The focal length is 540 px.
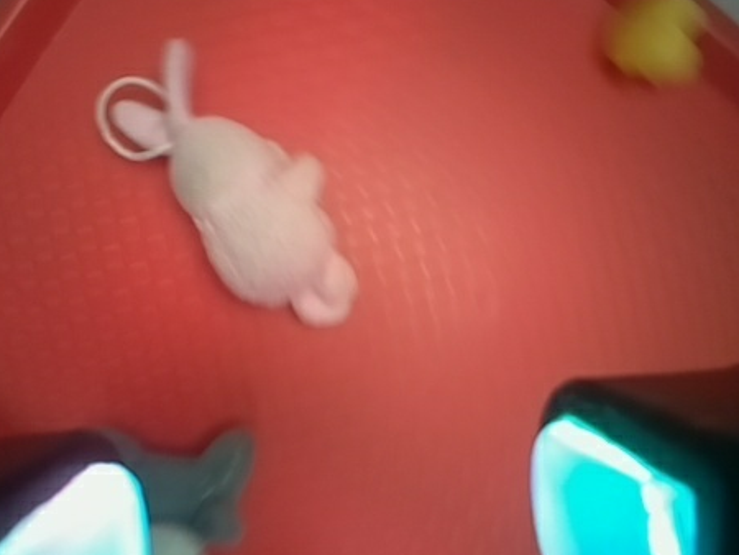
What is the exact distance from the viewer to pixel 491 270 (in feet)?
0.68

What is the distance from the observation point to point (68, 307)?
0.18 metres

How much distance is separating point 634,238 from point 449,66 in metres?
0.10

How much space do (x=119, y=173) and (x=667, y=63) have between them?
206 mm

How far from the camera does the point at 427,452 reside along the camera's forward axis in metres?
0.21

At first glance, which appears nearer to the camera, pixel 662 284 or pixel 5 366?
pixel 5 366

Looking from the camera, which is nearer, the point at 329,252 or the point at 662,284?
the point at 329,252

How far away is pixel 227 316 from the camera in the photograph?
0.635 feet

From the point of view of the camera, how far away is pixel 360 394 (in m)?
0.20

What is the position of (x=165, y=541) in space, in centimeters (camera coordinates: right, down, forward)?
(-6.0, 7.8, 15.4)

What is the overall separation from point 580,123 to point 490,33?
50 millimetres

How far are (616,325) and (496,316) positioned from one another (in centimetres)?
5.0

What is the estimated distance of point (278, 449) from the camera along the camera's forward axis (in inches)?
7.78

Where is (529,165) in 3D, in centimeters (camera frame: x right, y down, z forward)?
(6.2, -4.3, 21.0)

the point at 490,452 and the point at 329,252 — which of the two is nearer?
the point at 329,252

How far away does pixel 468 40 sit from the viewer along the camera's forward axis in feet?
0.68

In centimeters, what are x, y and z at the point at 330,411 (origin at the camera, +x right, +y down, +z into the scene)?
(-1.4, 4.9, 20.0)

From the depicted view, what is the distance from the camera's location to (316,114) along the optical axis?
0.647ft

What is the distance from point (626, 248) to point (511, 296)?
5.2 centimetres

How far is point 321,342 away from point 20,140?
0.13 m

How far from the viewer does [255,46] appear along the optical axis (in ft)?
0.63
